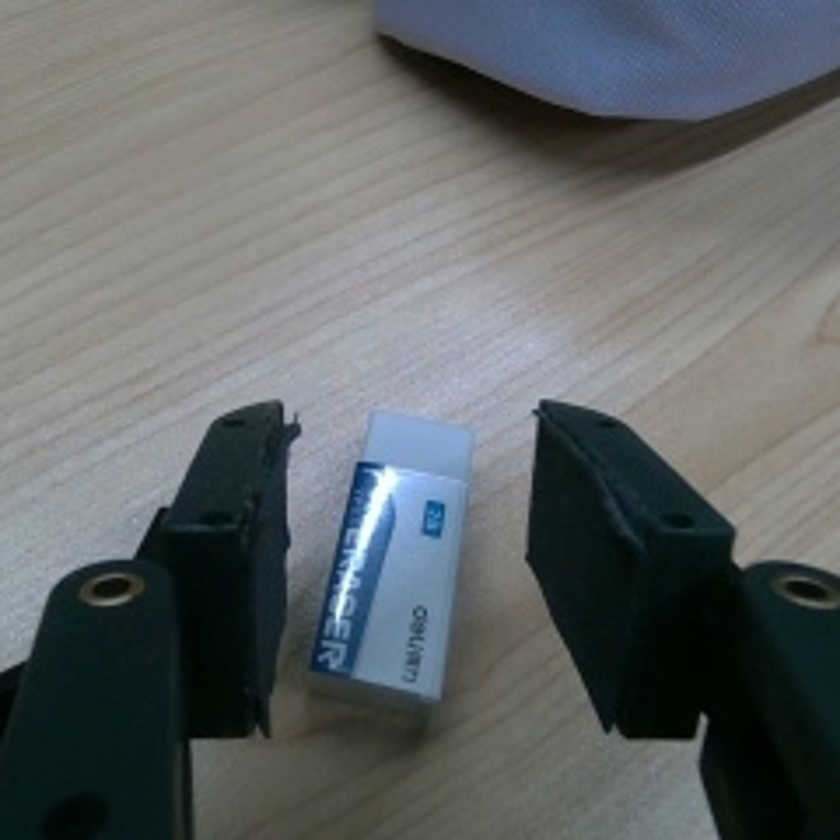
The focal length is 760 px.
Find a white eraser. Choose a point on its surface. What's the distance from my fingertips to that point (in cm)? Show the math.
Where the fingertips would meet: pixel (401, 470), depth ≈ 11.4 cm
White eraser: pixel (397, 558), depth ≈ 10.8 cm
Forward = object depth - fingertip depth = 10.8 - 11.4 = -0.6 cm
Right of the fingertips ≈ -0.1 cm
Down from the fingertips ≈ 1.2 cm
Straight-line distance = √(forward² + right² + down²) = √((-0.6)² + (-0.1)² + 1.2²) = 1.3 cm
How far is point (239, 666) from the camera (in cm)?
7.5
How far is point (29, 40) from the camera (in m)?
0.189
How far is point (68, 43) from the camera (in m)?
0.189
